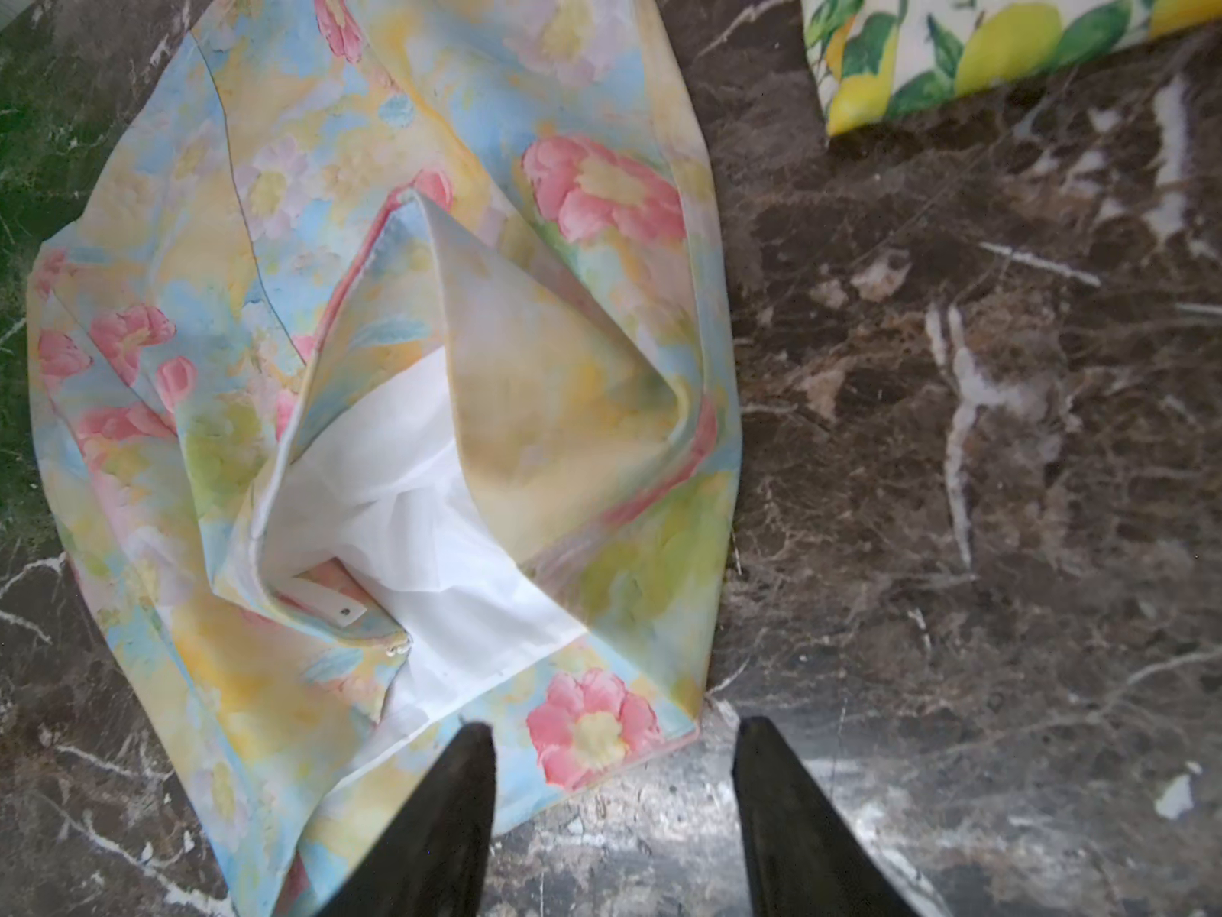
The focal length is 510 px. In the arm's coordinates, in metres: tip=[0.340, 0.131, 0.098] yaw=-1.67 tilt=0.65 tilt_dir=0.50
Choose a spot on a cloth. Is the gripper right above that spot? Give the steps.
Cloth: at (395, 603)
Going straight down, the gripper lands at: (704, 639)
Offset right in the image ≈ -0.126 m
Offset up in the image ≈ 0.002 m
Image right, in the arm's axes = (cos(yaw), sin(yaw)) = (cos(-1.67), sin(-1.67)) = (-0.099, -0.995)
Image up, in the arm's axes = (-sin(yaw), cos(yaw)) = (0.995, -0.099)
Move = offset right × image right + offset up × image up = -0.126 × (-0.099, -0.995) + 0.002 × (0.995, -0.099) = (0.014, 0.125) m
New position = tip + move = (0.340, 0.131) + (0.014, 0.125) = (0.354, 0.256) m
Length of the move = √(0.014² + 0.125²) = 0.126 m
Lined up (within 0.02 m)? 0.126 ≥ 0.02, so no
